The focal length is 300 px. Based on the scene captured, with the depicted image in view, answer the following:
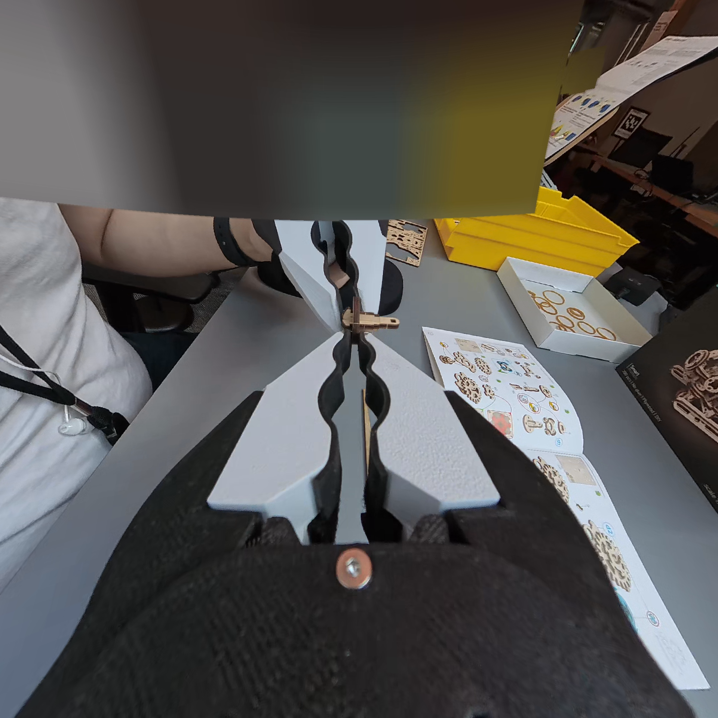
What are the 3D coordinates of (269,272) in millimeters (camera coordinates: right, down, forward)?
(-106, -102, 356)

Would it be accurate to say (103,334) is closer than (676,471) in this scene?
Yes

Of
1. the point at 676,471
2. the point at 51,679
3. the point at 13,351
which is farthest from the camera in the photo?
the point at 676,471

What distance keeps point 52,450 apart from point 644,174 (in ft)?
10.327

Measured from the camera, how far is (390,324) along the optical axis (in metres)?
0.153

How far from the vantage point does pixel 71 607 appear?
15.1cm

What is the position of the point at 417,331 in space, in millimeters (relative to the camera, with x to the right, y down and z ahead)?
(71, -34, 366)

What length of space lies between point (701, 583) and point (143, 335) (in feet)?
2.139

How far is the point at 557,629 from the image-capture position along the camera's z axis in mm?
43

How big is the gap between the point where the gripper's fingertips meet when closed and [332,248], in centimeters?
10.6

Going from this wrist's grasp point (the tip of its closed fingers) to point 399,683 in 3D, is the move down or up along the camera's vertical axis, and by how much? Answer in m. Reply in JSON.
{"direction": "down", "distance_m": 0.055}

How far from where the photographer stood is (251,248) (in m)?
0.283

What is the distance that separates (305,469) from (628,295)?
0.725m

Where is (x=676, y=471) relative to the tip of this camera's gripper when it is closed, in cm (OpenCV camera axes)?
(32.0, 12.6, 14.9)

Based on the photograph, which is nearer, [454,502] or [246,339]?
[454,502]

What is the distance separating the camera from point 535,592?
0.155 feet

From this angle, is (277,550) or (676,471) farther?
(676,471)

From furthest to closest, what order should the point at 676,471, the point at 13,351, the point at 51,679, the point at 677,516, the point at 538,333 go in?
1. the point at 538,333
2. the point at 676,471
3. the point at 677,516
4. the point at 13,351
5. the point at 51,679

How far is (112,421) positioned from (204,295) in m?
0.293

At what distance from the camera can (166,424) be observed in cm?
22.4

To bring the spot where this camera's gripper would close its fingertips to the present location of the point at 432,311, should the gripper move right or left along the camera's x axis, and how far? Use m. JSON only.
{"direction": "right", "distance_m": 0.099}

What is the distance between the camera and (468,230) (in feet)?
1.537

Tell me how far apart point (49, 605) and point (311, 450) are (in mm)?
188

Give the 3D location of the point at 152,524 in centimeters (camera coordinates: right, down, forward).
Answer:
(-4.1, 3.3, 6.0)

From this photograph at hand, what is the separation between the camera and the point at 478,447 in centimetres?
7.6

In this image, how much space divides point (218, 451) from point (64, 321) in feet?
0.826

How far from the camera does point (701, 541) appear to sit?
25.4 cm
